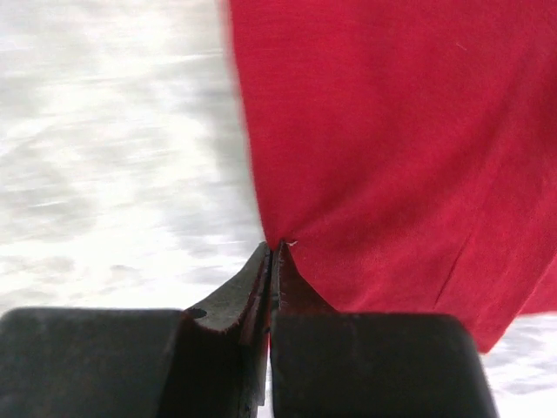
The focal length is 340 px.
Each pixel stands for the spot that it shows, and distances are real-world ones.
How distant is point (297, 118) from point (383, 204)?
0.05m

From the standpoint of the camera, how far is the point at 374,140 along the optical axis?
12.3cm

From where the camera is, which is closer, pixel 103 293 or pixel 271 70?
pixel 271 70

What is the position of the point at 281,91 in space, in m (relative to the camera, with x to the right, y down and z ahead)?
(-0.001, -0.038, 0.112)

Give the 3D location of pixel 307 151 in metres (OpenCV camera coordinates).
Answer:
(0.008, -0.020, 0.125)

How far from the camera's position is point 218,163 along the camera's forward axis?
5.05 inches

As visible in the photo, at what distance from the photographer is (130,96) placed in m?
0.11

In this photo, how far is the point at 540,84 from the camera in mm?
112

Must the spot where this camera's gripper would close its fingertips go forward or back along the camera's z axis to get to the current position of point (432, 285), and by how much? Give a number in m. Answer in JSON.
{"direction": "forward", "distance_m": 0.023}

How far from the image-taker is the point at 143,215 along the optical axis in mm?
143

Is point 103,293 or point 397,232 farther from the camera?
point 103,293

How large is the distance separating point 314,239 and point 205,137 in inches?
2.45

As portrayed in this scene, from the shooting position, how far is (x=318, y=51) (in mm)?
105

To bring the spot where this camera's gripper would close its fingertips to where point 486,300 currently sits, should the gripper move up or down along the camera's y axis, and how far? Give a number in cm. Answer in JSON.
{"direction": "down", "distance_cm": 3.1}

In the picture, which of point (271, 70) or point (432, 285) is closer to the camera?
point (271, 70)

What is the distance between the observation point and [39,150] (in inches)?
4.84

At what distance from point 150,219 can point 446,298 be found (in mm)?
151

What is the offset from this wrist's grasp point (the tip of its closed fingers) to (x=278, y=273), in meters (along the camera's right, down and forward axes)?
(0.003, 0.002, -0.045)

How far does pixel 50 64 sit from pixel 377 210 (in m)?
0.12

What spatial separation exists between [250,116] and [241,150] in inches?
0.54

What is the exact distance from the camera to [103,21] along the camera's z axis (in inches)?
3.86

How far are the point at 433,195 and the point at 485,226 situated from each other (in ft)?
0.11

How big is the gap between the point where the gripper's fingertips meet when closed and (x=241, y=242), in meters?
0.01

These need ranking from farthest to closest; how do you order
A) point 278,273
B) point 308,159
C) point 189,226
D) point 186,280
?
point 186,280 → point 189,226 → point 308,159 → point 278,273

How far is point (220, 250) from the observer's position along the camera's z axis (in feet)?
0.51

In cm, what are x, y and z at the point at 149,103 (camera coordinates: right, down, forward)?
(-4.5, -3.5, 11.3)

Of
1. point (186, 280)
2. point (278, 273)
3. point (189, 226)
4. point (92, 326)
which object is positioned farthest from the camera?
point (186, 280)
